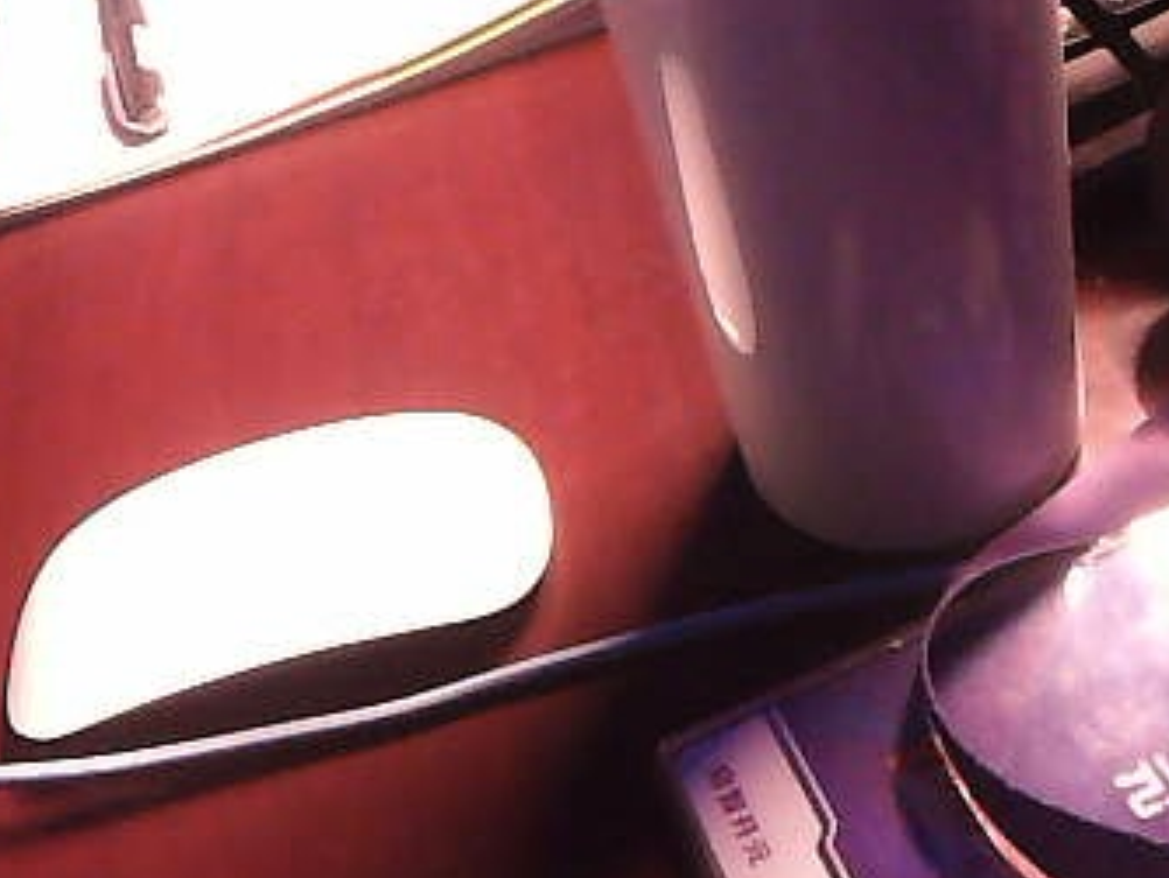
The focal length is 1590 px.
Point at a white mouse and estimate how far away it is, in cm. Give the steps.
Location: (341, 533)
Endpoints: (19, 630), (544, 480)
Span in pixels = √((544 − 19)² + (630 − 480)²) = 546 px
Physical span ≈ 11.2 cm
Distance from the camera = focal length × physical span / span in pixels = 1590 × 11.2 / 546 = 32.6 cm
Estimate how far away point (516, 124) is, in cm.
42.0
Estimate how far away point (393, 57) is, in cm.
44.4
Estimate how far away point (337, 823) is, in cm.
28.4
